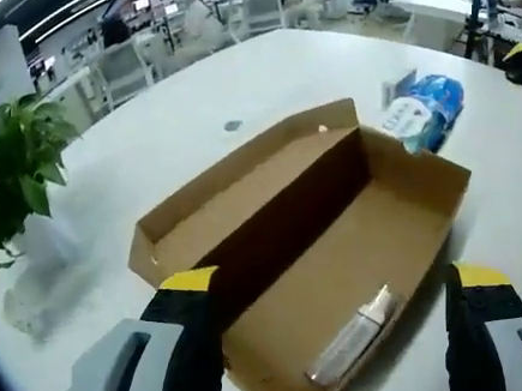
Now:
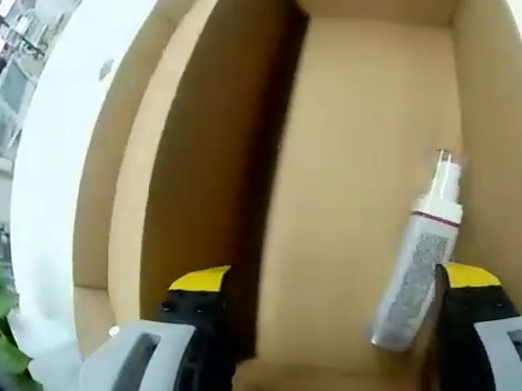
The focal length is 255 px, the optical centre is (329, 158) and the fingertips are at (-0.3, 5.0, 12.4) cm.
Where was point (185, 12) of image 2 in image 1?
[302, 133]
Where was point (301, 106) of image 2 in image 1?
[339, 226]
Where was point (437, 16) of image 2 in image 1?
[441, 207]
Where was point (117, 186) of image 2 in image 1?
[203, 205]
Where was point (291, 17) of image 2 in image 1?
[360, 173]
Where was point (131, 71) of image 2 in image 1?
[252, 150]
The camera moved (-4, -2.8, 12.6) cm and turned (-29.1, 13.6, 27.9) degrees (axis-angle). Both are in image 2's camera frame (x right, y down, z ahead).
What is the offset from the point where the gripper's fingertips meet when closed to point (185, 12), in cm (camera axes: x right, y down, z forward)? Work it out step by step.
Same point in image 1: (302, 133)
Lens distortion: too large to triangulate
Depth ≈ 20.1 cm
Right of the camera ≈ -14.9 cm
Down from the camera ≈ -15.1 cm
Offset = (right, down, depth) − fingertips = (-14.9, -15.1, 20.1) − (-0.3, 5.0, 12.4) = (-14.6, -20.1, 7.7) cm
Between the fingers? no
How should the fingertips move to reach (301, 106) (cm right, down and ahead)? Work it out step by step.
Same point in image 1: (339, 226)
Lens distortion: too large to triangulate
Depth ≈ 18.2 cm
Right of the camera = (x − centre x) × depth ÷ focal length = (301 − 329) × 18.2 ÷ 255 = -2.0 cm
Down from the camera = (y − centre y) × depth ÷ focal length = (106 − 158) × 18.2 ÷ 255 = -3.7 cm
Offset = (right, down, depth) − fingertips = (-2.0, -3.7, 18.2) − (-0.3, 5.0, 12.4) = (-1.7, -8.7, 5.8) cm
Between the fingers? no
